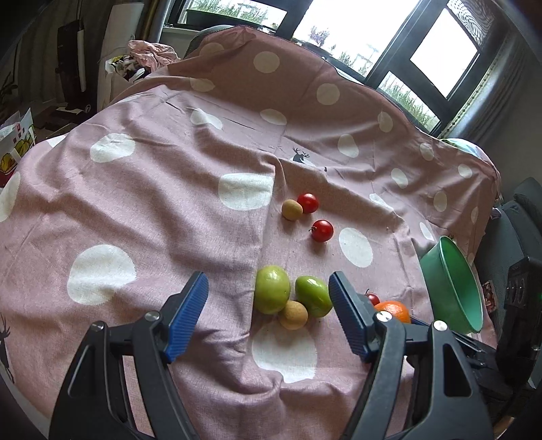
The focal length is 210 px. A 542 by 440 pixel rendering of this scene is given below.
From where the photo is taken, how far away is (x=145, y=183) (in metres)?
0.195

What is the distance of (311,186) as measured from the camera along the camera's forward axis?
30.4 cm

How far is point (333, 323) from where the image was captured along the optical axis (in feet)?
0.642

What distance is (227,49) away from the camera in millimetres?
392

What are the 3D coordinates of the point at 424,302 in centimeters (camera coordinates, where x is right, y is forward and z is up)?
(23.0, 23.2, -12.2)

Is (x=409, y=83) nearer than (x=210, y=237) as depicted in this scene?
No

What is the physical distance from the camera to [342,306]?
0.090m

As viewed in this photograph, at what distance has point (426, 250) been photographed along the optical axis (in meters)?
0.344

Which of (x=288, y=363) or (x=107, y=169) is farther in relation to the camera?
(x=107, y=169)

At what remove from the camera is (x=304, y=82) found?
0.456 m

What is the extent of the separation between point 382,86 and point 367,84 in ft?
0.511

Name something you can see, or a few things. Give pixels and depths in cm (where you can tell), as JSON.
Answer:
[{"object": "small tan fruit", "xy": [293, 315], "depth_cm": 16.4}, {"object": "dark sofa", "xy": [522, 210]}, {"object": "cloth", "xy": [136, 203], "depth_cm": 18.3}, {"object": "green bowl", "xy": [451, 288]}]

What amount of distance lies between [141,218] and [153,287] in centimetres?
7.8

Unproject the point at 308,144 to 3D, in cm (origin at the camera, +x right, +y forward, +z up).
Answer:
(8.0, 42.2, 16.7)

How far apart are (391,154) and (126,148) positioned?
2.076 ft

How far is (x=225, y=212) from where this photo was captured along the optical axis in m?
0.209

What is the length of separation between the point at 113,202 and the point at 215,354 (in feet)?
0.574
